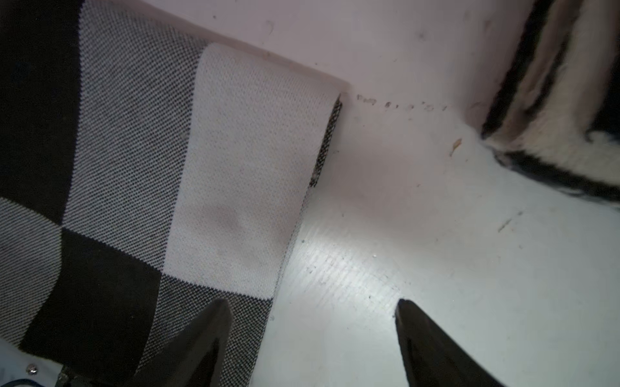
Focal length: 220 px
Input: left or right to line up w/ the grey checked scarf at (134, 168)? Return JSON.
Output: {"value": "left"}
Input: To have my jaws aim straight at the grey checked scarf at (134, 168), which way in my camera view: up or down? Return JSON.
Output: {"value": "up"}
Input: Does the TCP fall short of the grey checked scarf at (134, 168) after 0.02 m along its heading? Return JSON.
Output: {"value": true}
